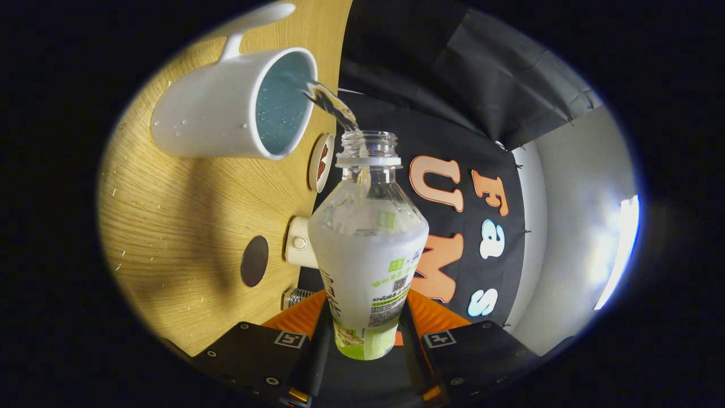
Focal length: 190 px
Question: Depth to the surface at <261, 235>, please. Use cm. Return JSON.
Answer: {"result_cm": 25.9}

Question: Depth of the dark round disc at pixel <255, 262> from the viewer in cm? Return JSON.
Answer: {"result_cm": 23.8}

Question: How far are the bottle at pixel <368, 249> and the dark round disc at pixel <255, 262> from each other in cm? Return JSON.
Answer: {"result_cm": 25.2}

Question: Depth reading at the surface at <355, 99> in cm? Return JSON.
Answer: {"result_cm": 84.9}

